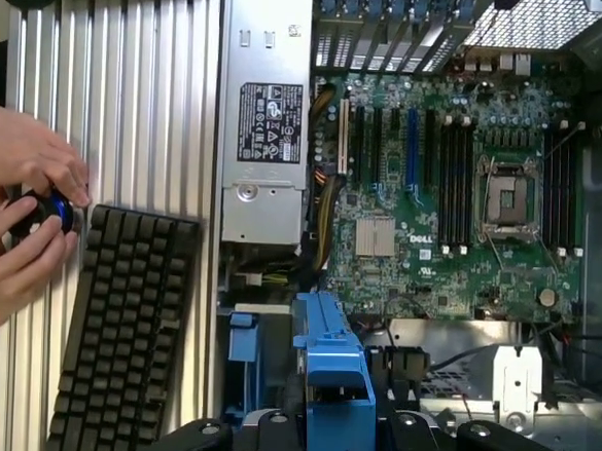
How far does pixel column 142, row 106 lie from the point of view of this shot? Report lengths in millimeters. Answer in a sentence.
Relative to the camera, pixel column 142, row 106 sits at a depth of 495 millimeters.
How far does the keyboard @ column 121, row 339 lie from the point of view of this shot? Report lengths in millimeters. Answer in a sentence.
Relative to the camera, the keyboard @ column 121, row 339 sits at a depth of 459 millimeters.
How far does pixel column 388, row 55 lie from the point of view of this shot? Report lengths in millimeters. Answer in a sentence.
Relative to the camera, pixel column 388, row 55 sits at a depth of 442 millimeters.
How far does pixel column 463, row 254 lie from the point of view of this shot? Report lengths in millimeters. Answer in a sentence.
Relative to the camera, pixel column 463, row 254 sits at a depth of 462 millimeters.
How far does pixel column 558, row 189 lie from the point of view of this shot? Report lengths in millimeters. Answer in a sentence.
Relative to the camera, pixel column 558, row 189 sits at a depth of 478 millimeters.
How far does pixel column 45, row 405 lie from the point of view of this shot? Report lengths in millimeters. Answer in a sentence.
Relative to the camera, pixel column 45, row 405 sits at a depth of 492 millimeters.
